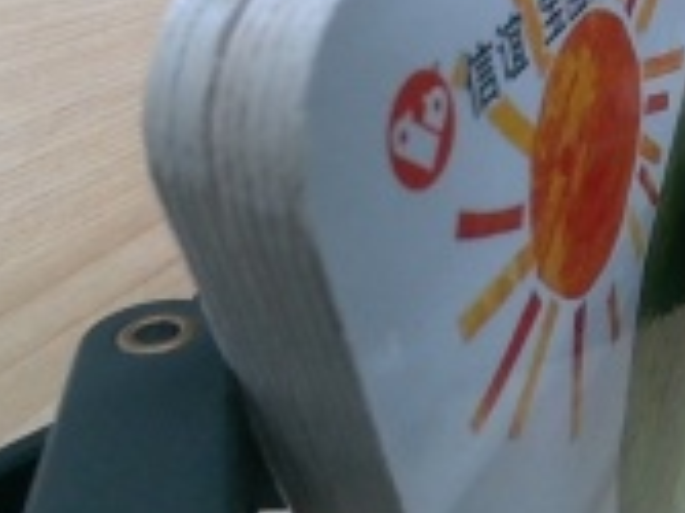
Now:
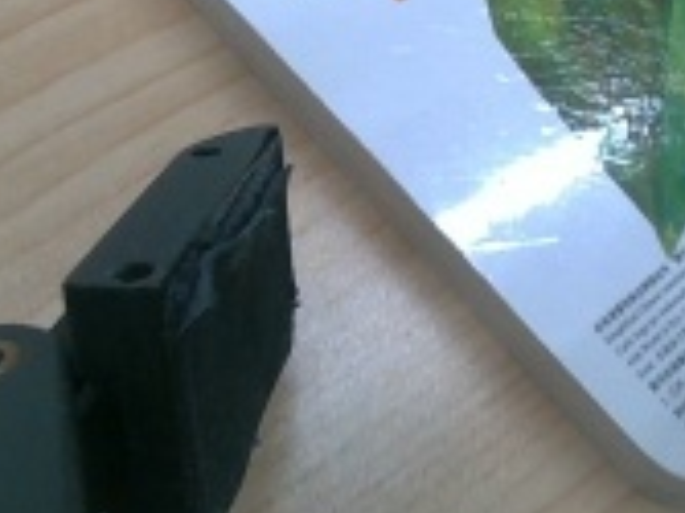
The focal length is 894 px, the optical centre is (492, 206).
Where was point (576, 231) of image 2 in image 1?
out of view
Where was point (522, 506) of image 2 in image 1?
out of view
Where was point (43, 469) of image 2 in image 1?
on the gripper
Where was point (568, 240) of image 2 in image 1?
out of view
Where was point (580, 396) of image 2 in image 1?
out of view
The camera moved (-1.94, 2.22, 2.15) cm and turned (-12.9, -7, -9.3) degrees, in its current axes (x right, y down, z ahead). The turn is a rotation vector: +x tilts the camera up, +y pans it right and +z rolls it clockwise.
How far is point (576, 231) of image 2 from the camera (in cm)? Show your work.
In image 1: out of view, so can't triangulate
Depth by eye ≈ 12.0 cm
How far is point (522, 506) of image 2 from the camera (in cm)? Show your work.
In image 1: out of view, so can't triangulate
Depth by eye ≈ 11.0 cm
